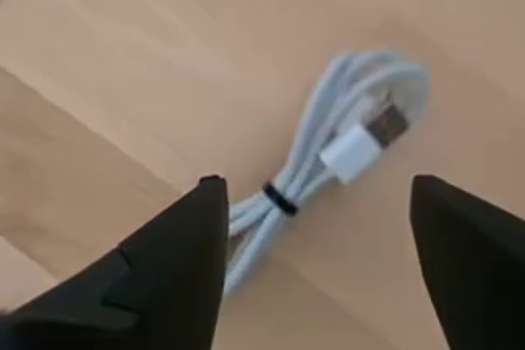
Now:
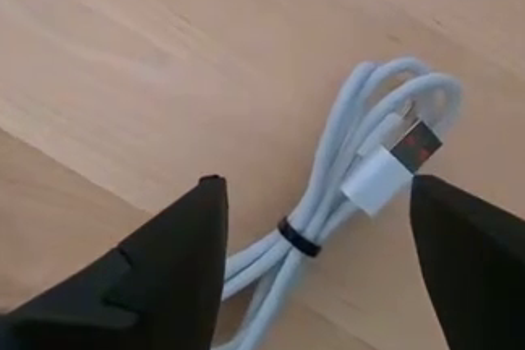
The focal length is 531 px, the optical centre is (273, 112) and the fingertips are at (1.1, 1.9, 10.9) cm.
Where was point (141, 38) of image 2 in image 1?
[158, 16]
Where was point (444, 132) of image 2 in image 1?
[416, 115]
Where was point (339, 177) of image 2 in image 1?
[318, 148]
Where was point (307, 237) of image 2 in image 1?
[287, 198]
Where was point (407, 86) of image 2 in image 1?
[382, 73]
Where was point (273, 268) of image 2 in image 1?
[256, 223]
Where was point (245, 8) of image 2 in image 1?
out of view
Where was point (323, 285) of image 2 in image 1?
[298, 242]
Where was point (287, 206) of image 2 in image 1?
[272, 171]
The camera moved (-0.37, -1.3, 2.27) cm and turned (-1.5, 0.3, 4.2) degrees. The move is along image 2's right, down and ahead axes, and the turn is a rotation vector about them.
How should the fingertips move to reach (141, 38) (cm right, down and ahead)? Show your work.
In image 1: (158, 16)
Lens distortion: small
Without the rotation = (158, 16) rotated by (1.5, -0.3, -4.2) degrees = (147, 10)
Shift in y = 10 − 38 = -28 px
Pixels from centre = 10 − 112 = -102 px
Depth = (focal length × move down − pixels from centre × move ahead) / shift = (531 × (-1.3) − (-102) × 2.27) / (-28) = (-690.3 − (-231.54)) / (-28) = -458.76 / (-28) = 16.4 cm
Right of the camera = (x − centre x) × depth / focal length = (141 − 273) × 16.4 / 531 = -4.1 cm
Down from the camera = (y − centre y) × depth / focal length = (38 − 112) × 16.4 / 531 = -2.3 cm
From the fingertips = (right, down, depth) − fingertips = (-4.1, -2.3, 16.4) − (1.1, 1.9, 10.9) = (-5.2, -4.2, 5.5) cm
Would the fingertips close on that exact spot? no
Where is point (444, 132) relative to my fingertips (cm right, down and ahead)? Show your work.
In image 1: (416, 115)
Lens distortion: small
Without the rotation = (416, 115) rotated by (1.5, -0.3, -4.2) degrees = (412, 91)
Shift in y = 91 − 132 = -41 px
Pixels from centre = 91 − 112 = -21 px
Depth = (focal length × move down − pixels from centre × move ahead) / shift = (531 × (-1.3) − (-21) × 2.27) / (-41) = (-690.3 − (-47.67)) / (-41) = -642.63 / (-41) = 15.7 cm
Right of the camera = (x − centre x) × depth / focal length = (444 − 273) × 15.7 / 531 = 5.1 cm
Down from the camera = (y − centre y) × depth / focal length = (132 − 112) × 15.7 / 531 = 0.6 cm
From the fingertips = (right, down, depth) − fingertips = (5.1, 0.6, 15.7) − (1.1, 1.9, 10.9) = (4.0, -1.3, 4.8) cm
Would the fingertips close on that exact spot? no
